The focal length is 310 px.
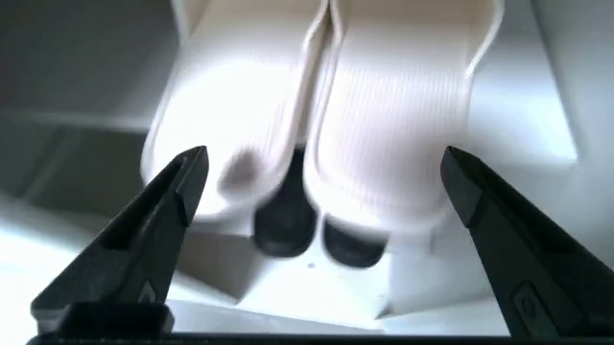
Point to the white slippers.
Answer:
(384, 115)

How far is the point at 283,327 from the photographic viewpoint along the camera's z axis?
49.3 centimetres
